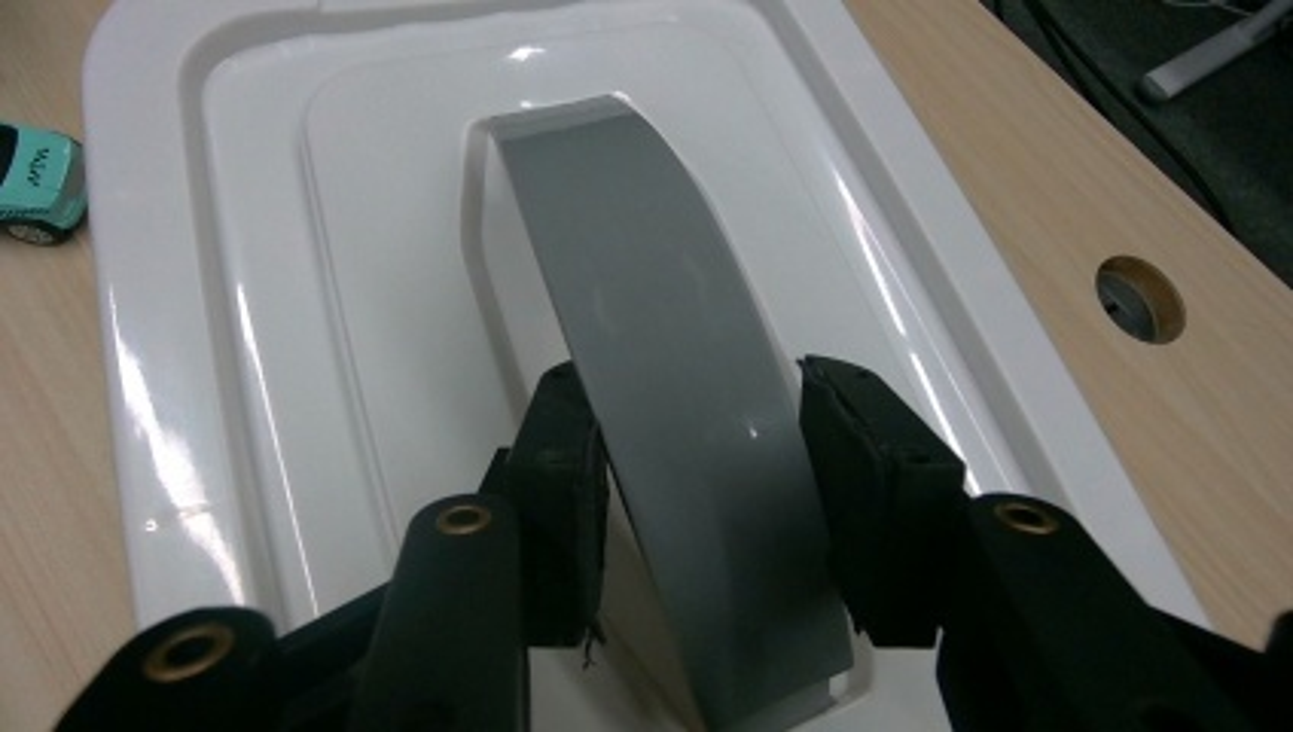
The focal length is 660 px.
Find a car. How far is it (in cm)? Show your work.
Pixel: (41, 160)
Edges: (44, 129), (44, 245)
Apparent size = 245 - 129 = 116 px
True size ≈ 4.0 cm
Depth = focal length × true size / apparent size = 660 × 4.0 / 116 = 22.8 cm
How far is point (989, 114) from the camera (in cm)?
36.1
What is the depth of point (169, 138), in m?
0.252
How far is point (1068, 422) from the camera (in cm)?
29.2
